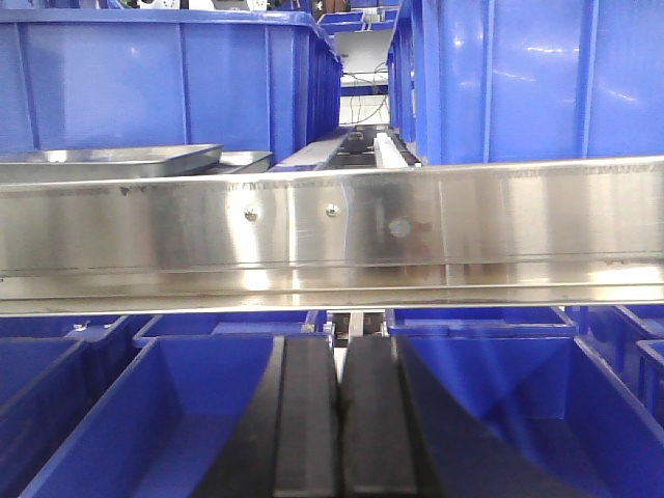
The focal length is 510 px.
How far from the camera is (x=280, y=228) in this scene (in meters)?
0.348

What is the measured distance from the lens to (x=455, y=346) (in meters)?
0.931

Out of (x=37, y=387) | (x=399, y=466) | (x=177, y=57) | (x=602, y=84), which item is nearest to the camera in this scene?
(x=399, y=466)

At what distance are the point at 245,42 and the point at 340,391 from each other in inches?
21.48

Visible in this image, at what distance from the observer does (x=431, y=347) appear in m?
0.934

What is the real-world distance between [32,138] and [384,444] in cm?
63.8

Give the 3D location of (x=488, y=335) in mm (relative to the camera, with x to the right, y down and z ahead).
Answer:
(287, 188, 937)

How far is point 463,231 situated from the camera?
33.8 centimetres

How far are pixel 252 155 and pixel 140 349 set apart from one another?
0.589 metres

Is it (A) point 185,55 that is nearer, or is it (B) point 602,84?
(B) point 602,84

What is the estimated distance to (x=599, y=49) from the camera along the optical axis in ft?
1.116

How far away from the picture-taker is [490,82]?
351 millimetres

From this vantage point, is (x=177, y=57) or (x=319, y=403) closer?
(x=319, y=403)

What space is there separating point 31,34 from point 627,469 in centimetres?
100.7

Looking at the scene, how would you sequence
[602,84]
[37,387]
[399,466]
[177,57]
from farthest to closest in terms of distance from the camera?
1. [37,387]
2. [177,57]
3. [602,84]
4. [399,466]

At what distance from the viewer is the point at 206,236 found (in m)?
0.353

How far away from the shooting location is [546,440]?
2.813 ft

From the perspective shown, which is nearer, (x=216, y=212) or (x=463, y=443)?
(x=463, y=443)

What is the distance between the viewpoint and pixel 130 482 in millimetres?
846

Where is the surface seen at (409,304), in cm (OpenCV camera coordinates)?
(5.6, 5.1, 36.2)

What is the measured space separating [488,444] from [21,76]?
0.656 metres

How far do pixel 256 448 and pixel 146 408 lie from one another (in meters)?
0.905

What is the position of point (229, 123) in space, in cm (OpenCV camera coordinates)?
(-11.6, -12.5, 59.3)
